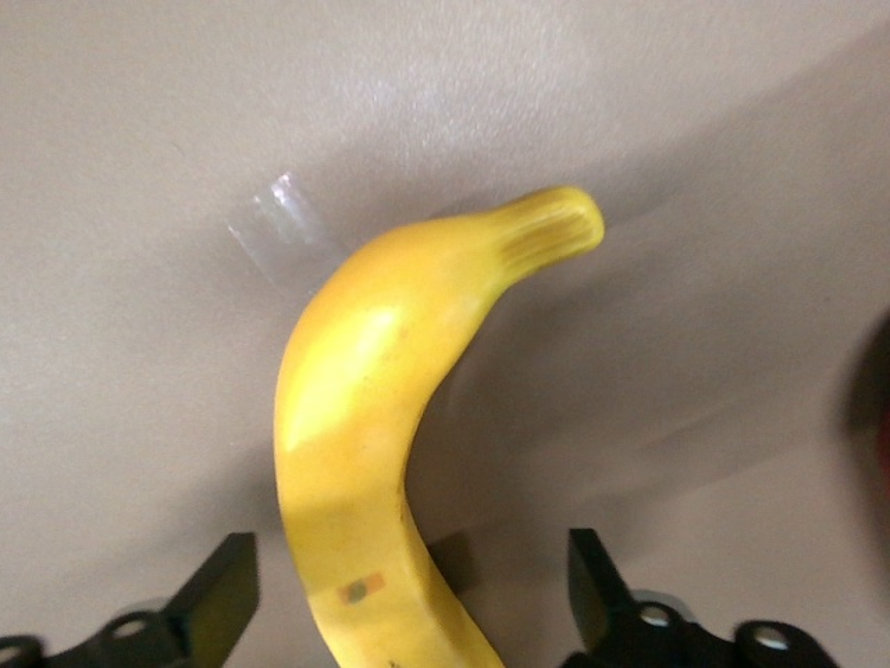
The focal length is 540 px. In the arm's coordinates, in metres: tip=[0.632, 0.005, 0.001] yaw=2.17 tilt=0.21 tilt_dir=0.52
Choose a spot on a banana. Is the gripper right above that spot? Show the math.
Banana: pixel (374, 419)
Going straight down, the gripper lands at: (415, 543)
Offset right in the image ≈ -0.006 m
Offset up in the image ≈ 0.054 m
Image right, in the arm's axes = (cos(yaw), sin(yaw)) = (cos(2.17), sin(2.17)) = (-0.564, 0.826)
Image up, in the arm's axes = (-sin(yaw), cos(yaw)) = (-0.826, -0.564)
Move = offset right · image right + offset up · image up = -0.006 · (-0.564, 0.826) + 0.054 · (-0.826, -0.564) = (-0.041, -0.035) m
New position = tip + move = (0.632, 0.005) + (-0.041, -0.035) = (0.591, -0.030) m
Distance to move = √((-0.041)² + (-0.035)²) = 0.054 m
Lined up (within 0.02 m)? 0.054 ≥ 0.02, so no
